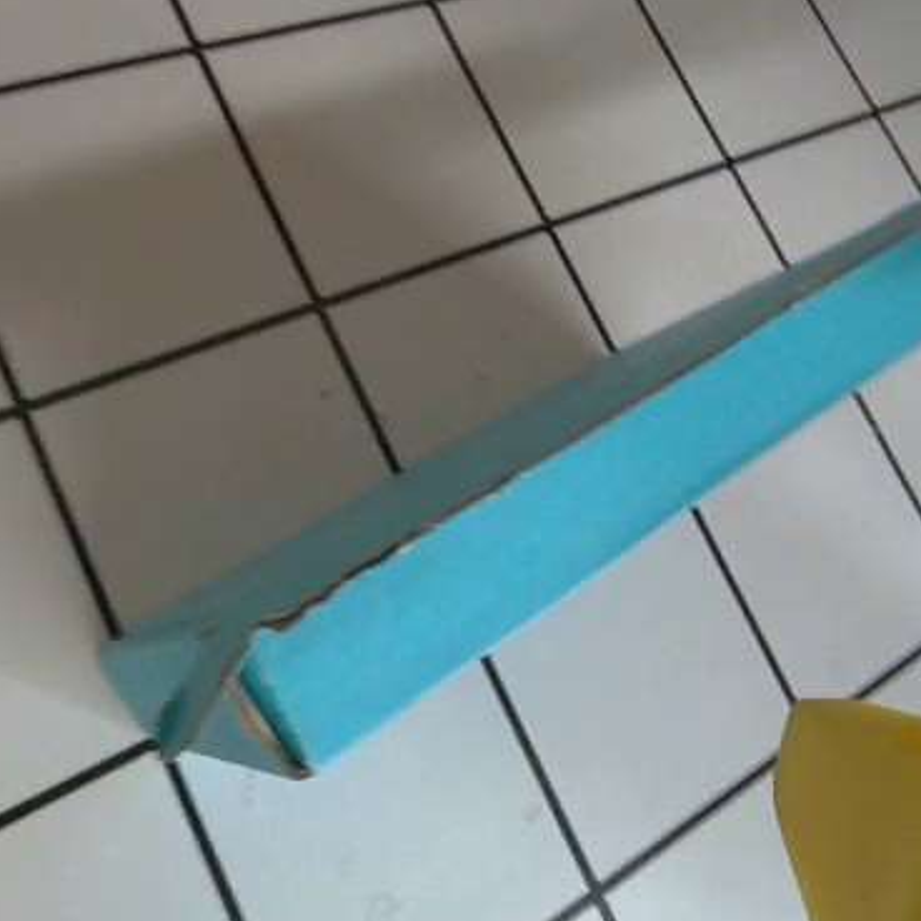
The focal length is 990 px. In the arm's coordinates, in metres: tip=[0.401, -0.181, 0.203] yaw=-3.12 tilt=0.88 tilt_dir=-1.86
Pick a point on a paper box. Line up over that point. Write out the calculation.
Paper box: pixel (304, 649)
Spot straight below the gripper: (94, 755)
Offset right in the image ≈ 0.015 m
Offset up in the image ≈ 0.016 m
Image right, in the arm's axes = (cos(yaw), sin(yaw)) = (cos(-3.12), sin(-3.12)) = (-1.000, -0.022)
Image up, in the arm's axes = (-sin(yaw), cos(yaw)) = (0.022, -1.000)
Move = offset right × image right + offset up × image up = 0.015 × (-1.000, -0.022) + 0.016 × (0.022, -1.000) = (-0.015, -0.016) m
New position = tip + move = (0.401, -0.181) + (-0.015, -0.016) = (0.386, -0.197) m
Length of the move = √((-0.015)² + (-0.016)²) = 0.022 m
Lined up already (within 0.02 m)? 0.022 ≥ 0.02, so no
